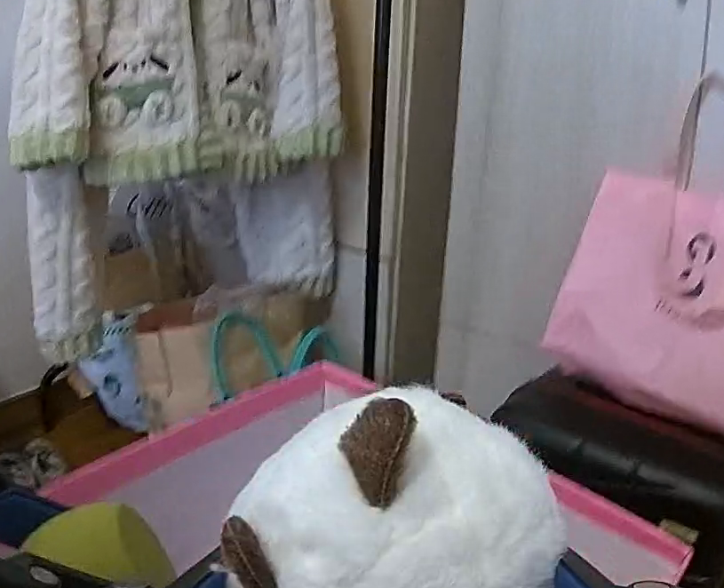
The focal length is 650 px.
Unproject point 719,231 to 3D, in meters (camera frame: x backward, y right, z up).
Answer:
(-0.699, 0.415, 0.088)

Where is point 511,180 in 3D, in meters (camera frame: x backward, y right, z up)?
(-0.938, 0.213, 0.168)

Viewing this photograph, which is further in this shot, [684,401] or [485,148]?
[485,148]

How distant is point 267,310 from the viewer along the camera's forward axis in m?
1.232

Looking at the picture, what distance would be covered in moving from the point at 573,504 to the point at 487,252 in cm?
76.2

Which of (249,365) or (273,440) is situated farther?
(249,365)

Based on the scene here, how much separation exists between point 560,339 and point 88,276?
29.07 inches

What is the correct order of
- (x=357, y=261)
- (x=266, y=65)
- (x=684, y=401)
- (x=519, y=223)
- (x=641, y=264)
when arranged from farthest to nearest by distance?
(x=357, y=261) → (x=266, y=65) → (x=519, y=223) → (x=641, y=264) → (x=684, y=401)

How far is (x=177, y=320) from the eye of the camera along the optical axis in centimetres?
127.0

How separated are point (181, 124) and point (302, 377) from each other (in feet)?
2.469

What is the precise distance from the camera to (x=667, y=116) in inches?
30.52

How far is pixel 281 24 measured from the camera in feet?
3.443

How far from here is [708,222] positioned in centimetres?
70.9

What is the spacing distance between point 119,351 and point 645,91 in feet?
3.508

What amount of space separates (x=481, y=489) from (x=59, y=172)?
0.988 metres

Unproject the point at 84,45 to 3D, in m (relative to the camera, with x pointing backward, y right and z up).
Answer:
(-0.861, -0.399, 0.375)

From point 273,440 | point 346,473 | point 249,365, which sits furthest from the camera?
point 249,365

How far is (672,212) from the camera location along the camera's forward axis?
740 millimetres

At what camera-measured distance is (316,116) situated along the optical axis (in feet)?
3.560

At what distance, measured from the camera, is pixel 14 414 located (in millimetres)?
1531

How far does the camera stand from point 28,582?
11.9 cm

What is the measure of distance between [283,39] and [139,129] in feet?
0.947

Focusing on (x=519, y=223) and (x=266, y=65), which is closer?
(x=519, y=223)
